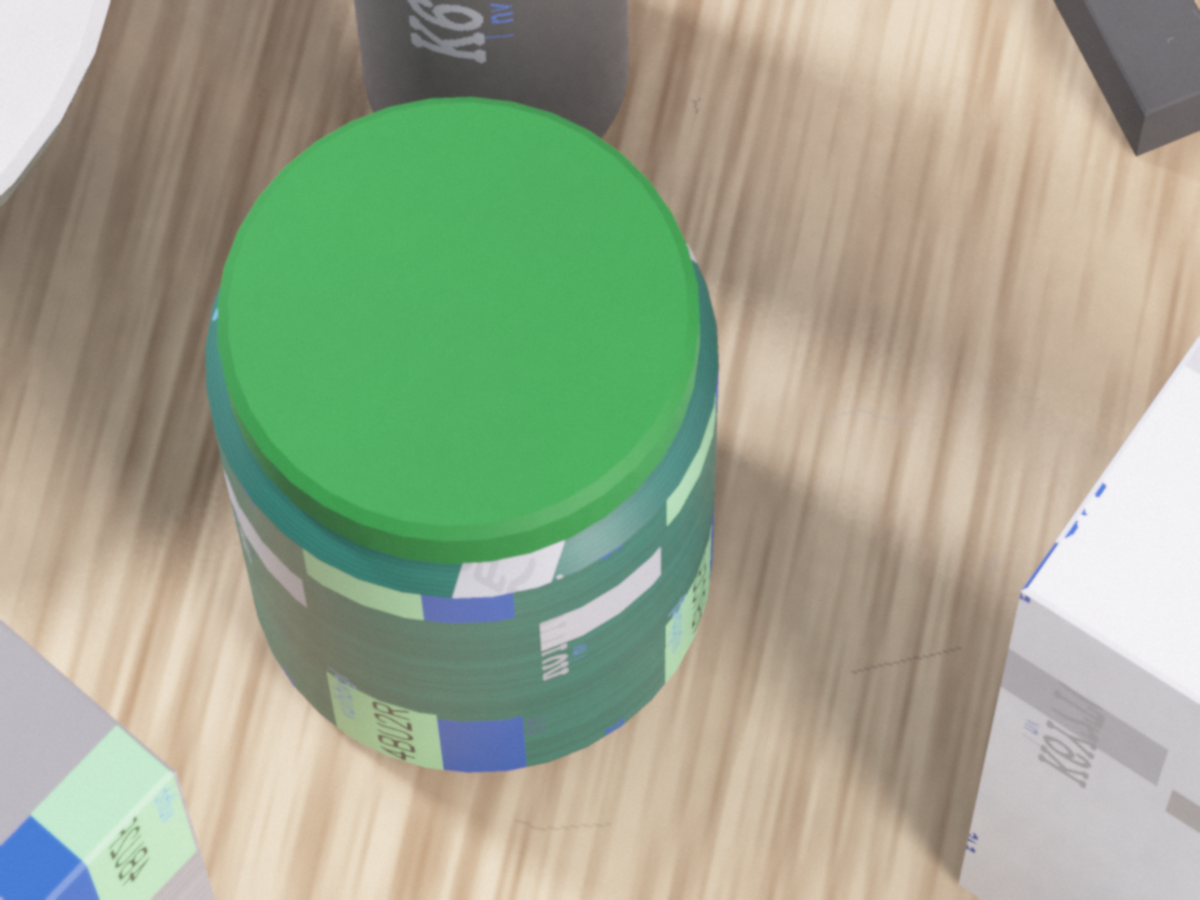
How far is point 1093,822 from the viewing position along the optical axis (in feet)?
2.675

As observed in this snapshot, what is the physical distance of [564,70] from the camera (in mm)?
905

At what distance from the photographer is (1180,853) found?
2.627 feet

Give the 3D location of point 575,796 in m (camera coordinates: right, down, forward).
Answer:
(-0.005, 0.066, 0.902)

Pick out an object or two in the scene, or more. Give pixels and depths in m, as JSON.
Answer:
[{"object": "jar", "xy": [468, 431], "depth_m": 0.797}]

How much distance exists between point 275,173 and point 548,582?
0.171m

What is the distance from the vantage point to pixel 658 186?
0.948 m

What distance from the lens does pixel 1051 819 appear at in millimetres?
828

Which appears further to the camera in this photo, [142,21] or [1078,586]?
[142,21]

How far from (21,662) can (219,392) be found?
14.6 centimetres

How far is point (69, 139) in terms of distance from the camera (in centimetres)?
95.3

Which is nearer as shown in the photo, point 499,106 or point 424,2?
point 499,106

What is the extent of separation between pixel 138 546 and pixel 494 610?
0.423ft

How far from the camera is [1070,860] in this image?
0.840 metres

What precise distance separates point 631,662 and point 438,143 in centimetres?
11.2

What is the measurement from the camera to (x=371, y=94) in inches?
37.05

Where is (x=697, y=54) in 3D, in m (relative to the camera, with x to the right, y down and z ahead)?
(0.020, -0.080, 0.959)

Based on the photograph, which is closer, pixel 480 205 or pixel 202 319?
pixel 480 205
